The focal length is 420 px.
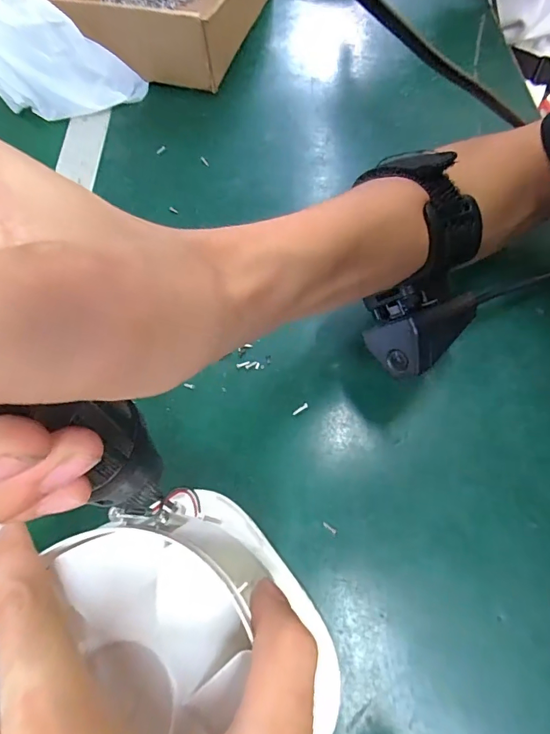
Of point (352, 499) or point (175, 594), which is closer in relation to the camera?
point (175, 594)

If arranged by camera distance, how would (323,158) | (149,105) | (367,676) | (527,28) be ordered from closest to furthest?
(367,676)
(323,158)
(149,105)
(527,28)

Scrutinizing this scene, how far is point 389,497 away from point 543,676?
102 millimetres

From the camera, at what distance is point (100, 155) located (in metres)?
0.361

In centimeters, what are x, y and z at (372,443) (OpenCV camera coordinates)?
(6.1, 4.3, 27.7)

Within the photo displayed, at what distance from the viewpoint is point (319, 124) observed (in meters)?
0.361

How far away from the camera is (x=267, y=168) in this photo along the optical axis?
347 millimetres

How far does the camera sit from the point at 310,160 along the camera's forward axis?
0.349 meters

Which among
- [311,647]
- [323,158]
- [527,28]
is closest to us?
[311,647]

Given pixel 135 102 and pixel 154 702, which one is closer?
pixel 154 702

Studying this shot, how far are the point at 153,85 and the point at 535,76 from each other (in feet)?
1.909

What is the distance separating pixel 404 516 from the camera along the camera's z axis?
0.261 metres

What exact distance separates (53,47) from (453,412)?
45.4 cm

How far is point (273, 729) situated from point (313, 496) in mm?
143

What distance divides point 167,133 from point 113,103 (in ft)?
0.212

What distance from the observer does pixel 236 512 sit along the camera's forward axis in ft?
0.843

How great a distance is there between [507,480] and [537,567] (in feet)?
0.142

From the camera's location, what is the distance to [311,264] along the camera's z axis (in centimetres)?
13.7

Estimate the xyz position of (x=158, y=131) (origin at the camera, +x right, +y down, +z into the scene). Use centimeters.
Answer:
(-11.0, -22.7, 37.1)

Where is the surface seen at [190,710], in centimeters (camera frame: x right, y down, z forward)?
(-2.9, 11.2, 16.2)

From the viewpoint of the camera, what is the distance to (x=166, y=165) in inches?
14.12

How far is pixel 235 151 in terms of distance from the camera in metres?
0.358

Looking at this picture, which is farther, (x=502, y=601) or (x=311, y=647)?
(x=502, y=601)
